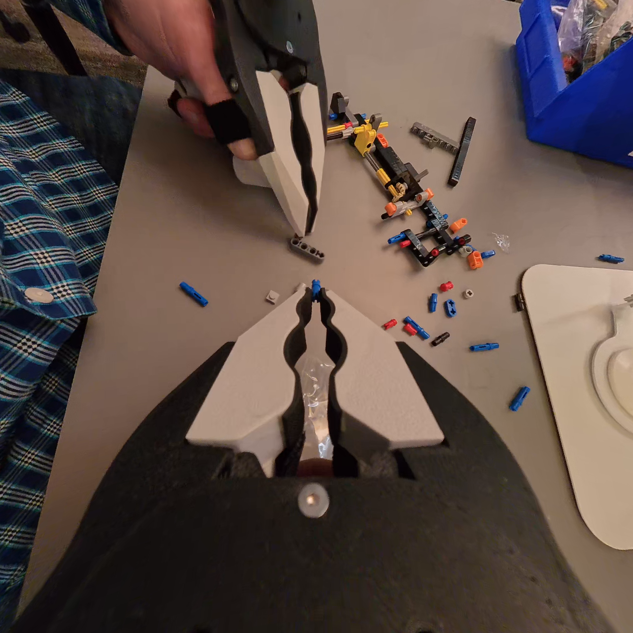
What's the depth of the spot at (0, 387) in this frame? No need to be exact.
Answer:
about 14 cm
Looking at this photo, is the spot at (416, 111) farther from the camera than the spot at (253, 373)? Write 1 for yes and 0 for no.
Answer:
1
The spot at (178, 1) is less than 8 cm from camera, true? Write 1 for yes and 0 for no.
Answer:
0
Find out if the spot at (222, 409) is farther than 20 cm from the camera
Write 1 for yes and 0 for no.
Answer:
0
